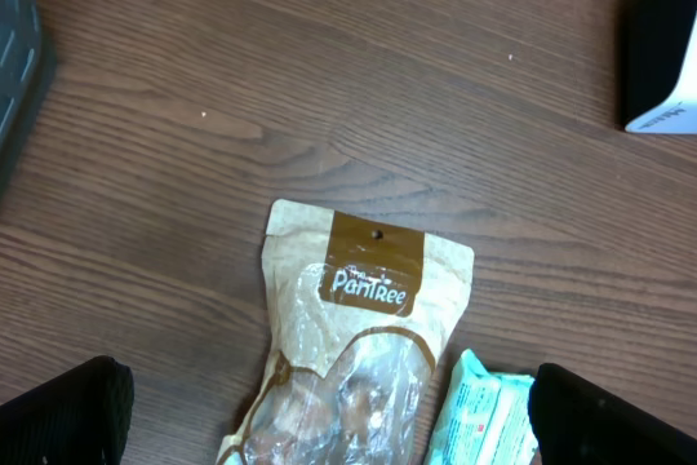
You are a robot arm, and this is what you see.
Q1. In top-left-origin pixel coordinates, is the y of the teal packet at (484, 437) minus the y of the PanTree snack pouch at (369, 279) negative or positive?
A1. Positive.

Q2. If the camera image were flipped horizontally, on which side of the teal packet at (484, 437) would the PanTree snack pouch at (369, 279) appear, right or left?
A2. Right.

